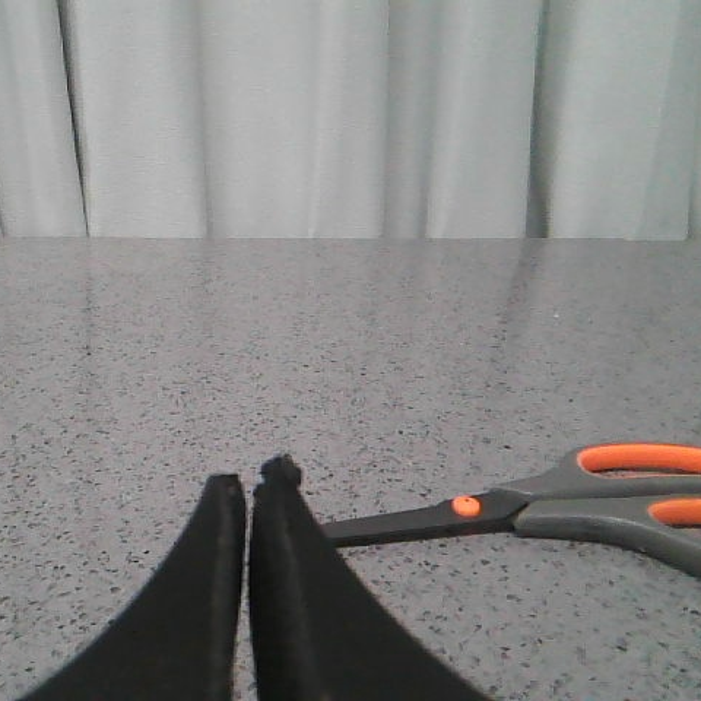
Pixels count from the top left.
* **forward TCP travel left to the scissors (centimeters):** 14
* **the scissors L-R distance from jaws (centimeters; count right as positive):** 15
